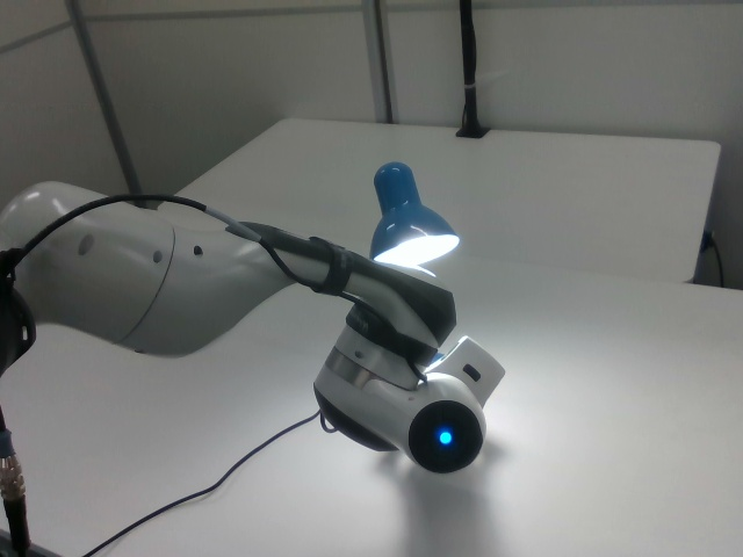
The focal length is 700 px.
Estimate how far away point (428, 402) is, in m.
0.649
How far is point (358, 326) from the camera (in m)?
0.696
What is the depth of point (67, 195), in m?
0.519
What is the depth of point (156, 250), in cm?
54.1
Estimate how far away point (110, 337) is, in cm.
55.1
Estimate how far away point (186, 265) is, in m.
0.554
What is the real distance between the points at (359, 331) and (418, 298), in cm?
6.7
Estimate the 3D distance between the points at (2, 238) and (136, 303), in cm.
10.2
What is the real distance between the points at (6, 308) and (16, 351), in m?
0.032
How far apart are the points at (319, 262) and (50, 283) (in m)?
0.223
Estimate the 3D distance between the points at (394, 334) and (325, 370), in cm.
8.1
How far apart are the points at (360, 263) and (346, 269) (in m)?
0.016
